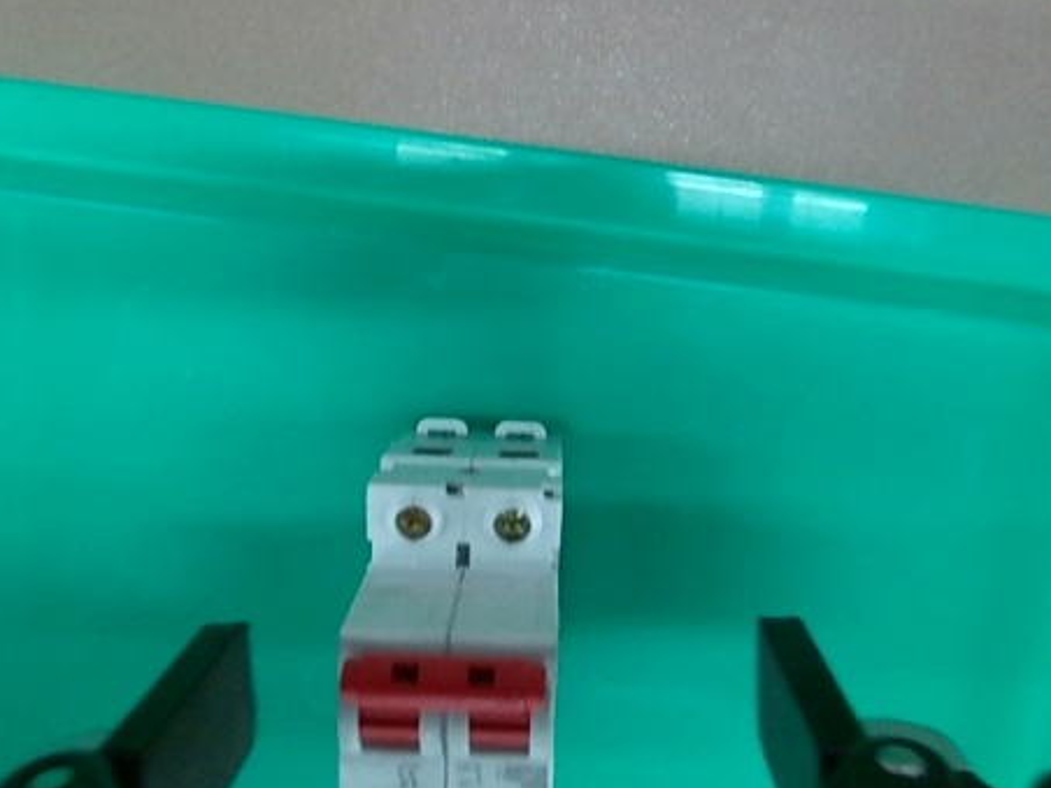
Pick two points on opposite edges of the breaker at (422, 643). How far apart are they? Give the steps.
Physical size ≈ 3.4 cm
Opposite edges: (342, 640), (556, 648)
Apparent size = √((556 − 342)² + (648 − 640)²) = 214 px
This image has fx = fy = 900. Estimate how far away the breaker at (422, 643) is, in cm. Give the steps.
Distance from the camera = focal length × physical size / apparent size = 900 × 3.4 / 214 = 14.3 cm
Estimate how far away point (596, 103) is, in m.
0.192
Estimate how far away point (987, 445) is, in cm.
20.4
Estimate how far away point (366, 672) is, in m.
0.139
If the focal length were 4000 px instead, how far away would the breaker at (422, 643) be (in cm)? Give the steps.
Distance from the camera = focal length × physical size / apparent size = 4000 × 3.4 / 214 = 63.6 cm
